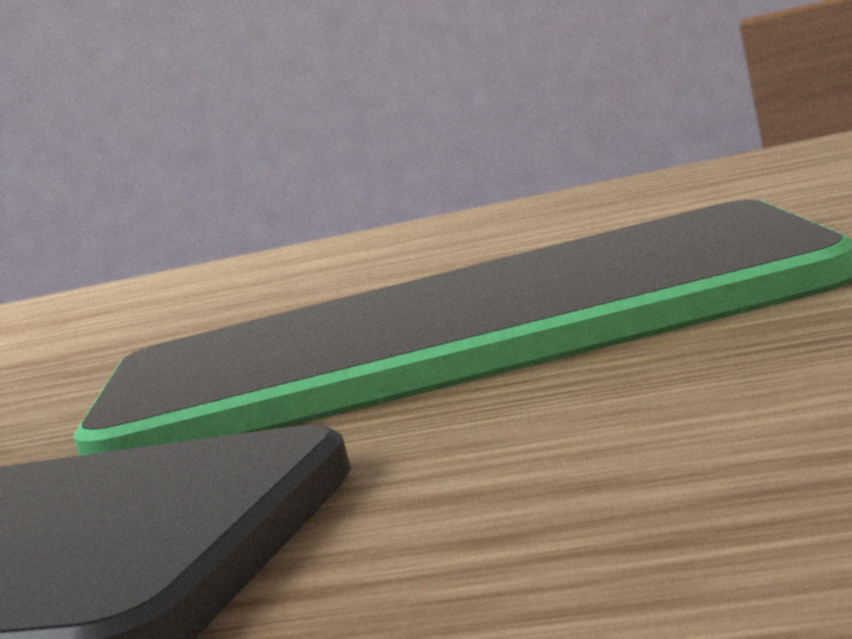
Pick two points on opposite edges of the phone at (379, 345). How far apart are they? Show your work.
Physical size ≈ 15.0 cm
Opposite edges: (82, 420), (837, 231)
Size in pixels = √((837 − 82)² + (420 − 231)²) = 778 px
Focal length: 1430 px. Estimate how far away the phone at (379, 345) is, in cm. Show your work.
Distance = focal length × physical size / size in pixels = 1430 × 15.0 / 778 = 27.6 cm
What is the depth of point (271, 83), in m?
3.819
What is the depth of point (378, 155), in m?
3.955
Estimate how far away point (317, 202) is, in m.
3.904
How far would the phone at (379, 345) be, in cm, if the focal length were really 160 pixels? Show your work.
Distance = focal length × physical size / size in pixels = 160 × 15.0 / 778 = 3.1 cm
